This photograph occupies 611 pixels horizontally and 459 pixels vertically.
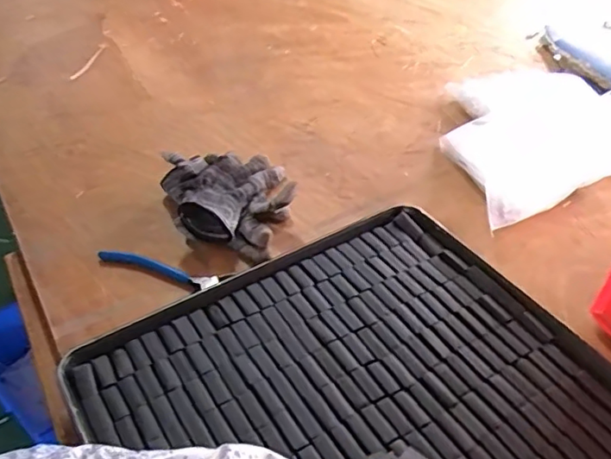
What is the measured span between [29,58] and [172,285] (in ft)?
1.94

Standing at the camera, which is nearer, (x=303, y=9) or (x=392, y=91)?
(x=392, y=91)

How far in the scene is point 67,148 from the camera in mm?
739

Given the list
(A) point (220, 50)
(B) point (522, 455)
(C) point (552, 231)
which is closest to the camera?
(B) point (522, 455)

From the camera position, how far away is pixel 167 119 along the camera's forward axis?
804mm

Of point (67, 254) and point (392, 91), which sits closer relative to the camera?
point (67, 254)

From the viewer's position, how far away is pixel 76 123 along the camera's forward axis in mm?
778

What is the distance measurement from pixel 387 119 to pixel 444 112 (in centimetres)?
8.1

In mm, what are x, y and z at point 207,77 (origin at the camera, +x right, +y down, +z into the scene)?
(-156, -242, 898)

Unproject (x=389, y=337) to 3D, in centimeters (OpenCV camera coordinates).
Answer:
(7.4, 9.6, 50.7)

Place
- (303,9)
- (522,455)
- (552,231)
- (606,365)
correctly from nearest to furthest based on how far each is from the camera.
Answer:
(522,455) → (606,365) → (552,231) → (303,9)

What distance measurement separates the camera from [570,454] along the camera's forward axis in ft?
1.42

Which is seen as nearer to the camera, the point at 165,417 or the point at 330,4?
the point at 165,417

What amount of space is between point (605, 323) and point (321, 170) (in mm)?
359

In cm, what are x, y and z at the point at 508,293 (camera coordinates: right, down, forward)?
(19.2, 6.1, 54.4)

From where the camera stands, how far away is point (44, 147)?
0.74 metres

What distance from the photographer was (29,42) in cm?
100.2

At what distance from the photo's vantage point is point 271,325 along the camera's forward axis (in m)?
0.51

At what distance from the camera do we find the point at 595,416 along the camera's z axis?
456mm

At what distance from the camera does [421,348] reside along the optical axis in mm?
502

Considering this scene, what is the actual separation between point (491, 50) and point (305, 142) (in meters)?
0.43

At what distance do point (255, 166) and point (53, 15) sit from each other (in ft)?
2.28

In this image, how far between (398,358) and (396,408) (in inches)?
1.91
